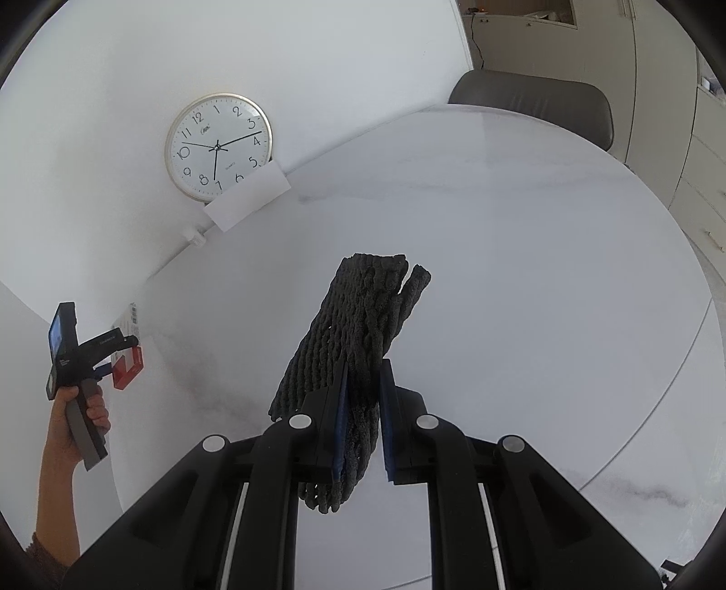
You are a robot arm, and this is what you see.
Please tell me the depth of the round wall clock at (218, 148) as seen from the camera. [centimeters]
The round wall clock at (218, 148) is at a depth of 49.3 cm.
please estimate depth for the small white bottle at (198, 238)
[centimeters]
The depth of the small white bottle at (198, 238) is 58.8 cm.
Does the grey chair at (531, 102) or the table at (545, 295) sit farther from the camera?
Of the grey chair at (531, 102) and the table at (545, 295), the more distant from the viewpoint is the grey chair.
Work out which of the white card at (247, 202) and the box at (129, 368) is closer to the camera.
For the white card at (247, 202) versus the box at (129, 368), closer to the camera is the box.
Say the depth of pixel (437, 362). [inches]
The distance between the lens and pixel (437, 362) is 10.9 in.
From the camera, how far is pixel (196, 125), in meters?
Pixel (196, 125) sits 0.445 m from the camera.
